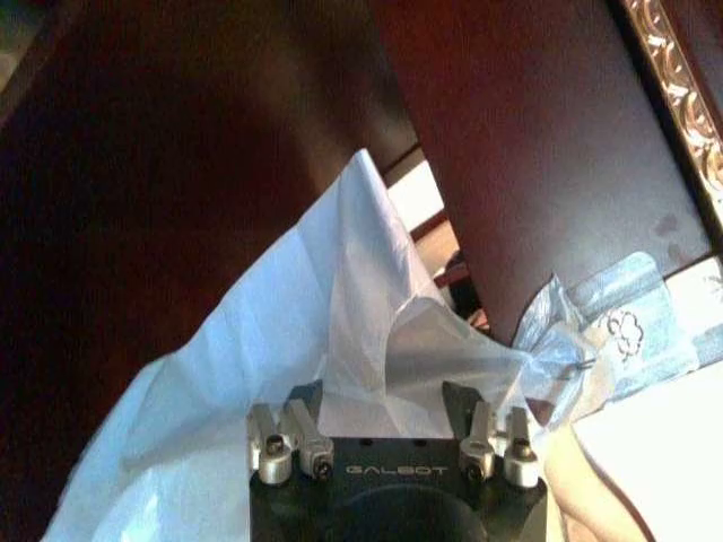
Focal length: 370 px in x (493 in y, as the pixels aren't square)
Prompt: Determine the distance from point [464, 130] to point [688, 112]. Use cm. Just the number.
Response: 12.4

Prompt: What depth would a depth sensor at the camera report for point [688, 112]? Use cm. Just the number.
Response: 20.7

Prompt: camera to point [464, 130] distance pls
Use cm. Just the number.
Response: 25.0

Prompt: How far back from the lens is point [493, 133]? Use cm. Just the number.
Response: 24.4

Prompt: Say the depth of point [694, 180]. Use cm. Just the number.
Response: 20.9

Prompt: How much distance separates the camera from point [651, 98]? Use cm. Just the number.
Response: 21.5

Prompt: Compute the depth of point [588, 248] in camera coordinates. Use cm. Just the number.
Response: 23.1

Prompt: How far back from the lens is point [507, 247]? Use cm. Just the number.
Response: 24.5

